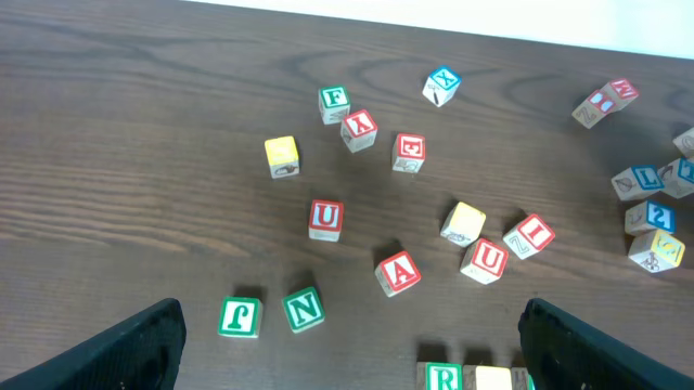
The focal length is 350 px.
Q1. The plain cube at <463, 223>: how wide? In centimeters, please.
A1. 3.4 centimeters

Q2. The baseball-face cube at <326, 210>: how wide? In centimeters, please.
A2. 3.1 centimeters

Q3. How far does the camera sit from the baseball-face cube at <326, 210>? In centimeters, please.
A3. 33.7 centimeters

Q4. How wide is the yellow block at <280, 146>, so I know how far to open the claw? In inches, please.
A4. 1.2 inches

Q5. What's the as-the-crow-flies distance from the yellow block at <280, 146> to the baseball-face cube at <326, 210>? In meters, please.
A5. 0.085 meters

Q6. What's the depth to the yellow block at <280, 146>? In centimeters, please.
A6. 36.1 centimeters

